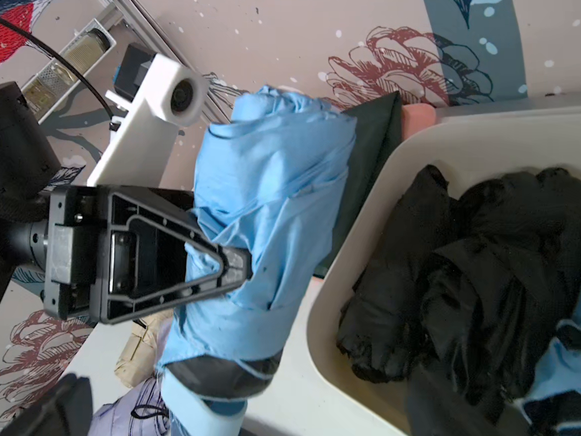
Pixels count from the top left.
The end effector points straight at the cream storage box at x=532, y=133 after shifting 23.9 cm to the right and 0.5 cm up.
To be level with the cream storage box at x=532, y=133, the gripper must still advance 21.5 cm.
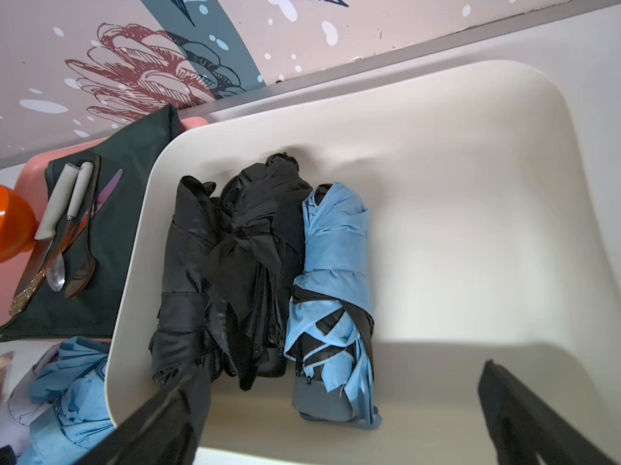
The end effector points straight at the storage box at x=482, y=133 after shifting 13.2 cm to the right and 3.3 cm up.
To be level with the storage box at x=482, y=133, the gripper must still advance 21.3 cm.
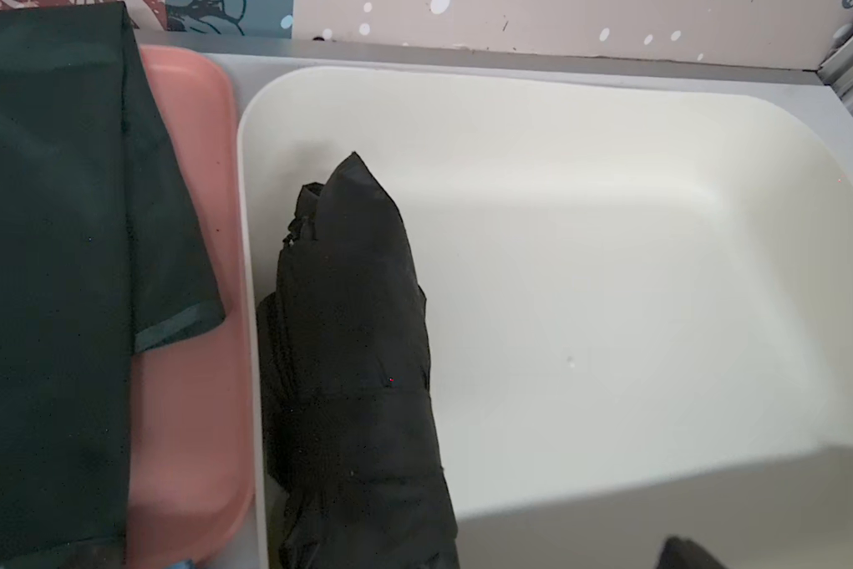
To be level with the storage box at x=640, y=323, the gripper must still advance 22.4 cm.
